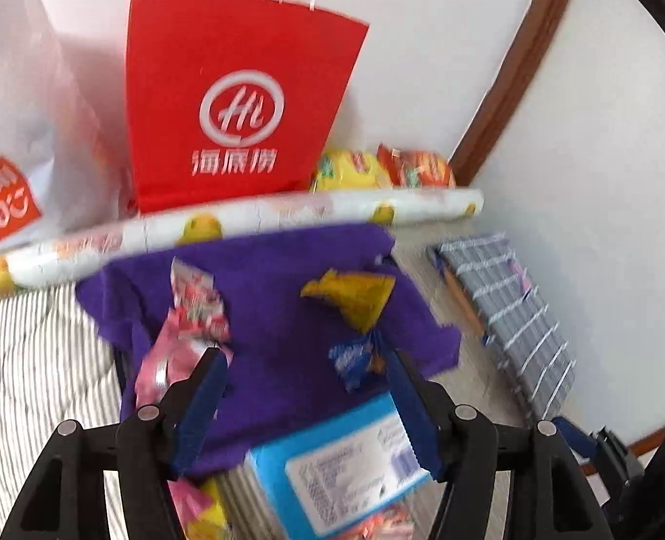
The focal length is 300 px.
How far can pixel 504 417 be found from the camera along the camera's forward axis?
325 mm

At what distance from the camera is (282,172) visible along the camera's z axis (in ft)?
1.140

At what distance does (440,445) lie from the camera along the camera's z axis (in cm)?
6.6

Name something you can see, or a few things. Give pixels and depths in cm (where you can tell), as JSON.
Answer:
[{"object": "small blue packet", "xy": [353, 360], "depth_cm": 28.8}, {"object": "white plastic bag", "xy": [5, 142]}, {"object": "yellow packet", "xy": [356, 295], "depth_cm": 30.4}, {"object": "purple cloth", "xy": [283, 288], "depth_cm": 32.7}]

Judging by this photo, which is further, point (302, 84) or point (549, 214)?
point (549, 214)

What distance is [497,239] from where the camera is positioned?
524mm

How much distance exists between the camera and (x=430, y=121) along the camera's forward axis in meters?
0.564

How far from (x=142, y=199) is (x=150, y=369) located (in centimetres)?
20.1

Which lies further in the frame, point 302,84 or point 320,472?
point 302,84

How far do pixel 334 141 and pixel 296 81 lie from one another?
0.256 m

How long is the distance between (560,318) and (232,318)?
2.300 feet

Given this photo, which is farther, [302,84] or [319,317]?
[319,317]

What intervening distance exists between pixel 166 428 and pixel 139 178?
0.950 feet

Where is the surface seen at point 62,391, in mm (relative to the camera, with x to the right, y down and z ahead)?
(-247, 113, 173)

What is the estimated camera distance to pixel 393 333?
334 mm

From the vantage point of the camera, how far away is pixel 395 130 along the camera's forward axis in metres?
0.544

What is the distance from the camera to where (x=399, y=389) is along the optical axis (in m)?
0.102

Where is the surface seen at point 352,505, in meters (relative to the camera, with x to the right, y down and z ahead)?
(0.019, 0.170, 0.167)
